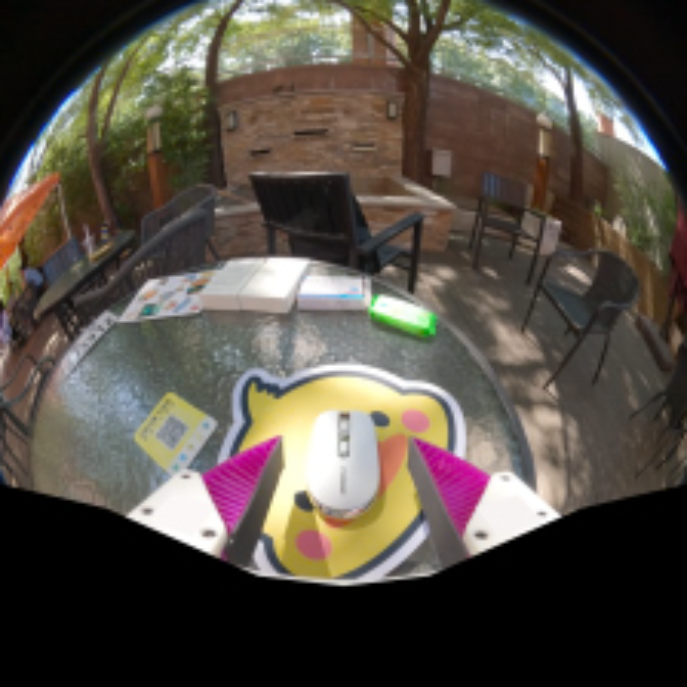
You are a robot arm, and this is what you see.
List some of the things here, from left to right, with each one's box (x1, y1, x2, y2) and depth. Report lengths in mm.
black outdoor chair: [74, 209, 212, 328]; 674 mm
colorful sticker sheet: [120, 270, 212, 322]; 423 mm
yellow QR code card: [135, 393, 218, 472]; 228 mm
open white book: [199, 258, 310, 313]; 390 mm
white box: [199, 258, 264, 310]; 385 mm
yellow cartoon mouse pad: [221, 365, 466, 580]; 163 mm
white box: [239, 258, 310, 313]; 386 mm
black outdoor chair: [248, 172, 423, 291]; 812 mm
white box: [297, 276, 371, 310]; 382 mm
white computer mouse: [307, 411, 380, 518]; 190 mm
bright green case: [368, 294, 439, 337]; 357 mm
black outdoor chair: [469, 172, 546, 282]; 1881 mm

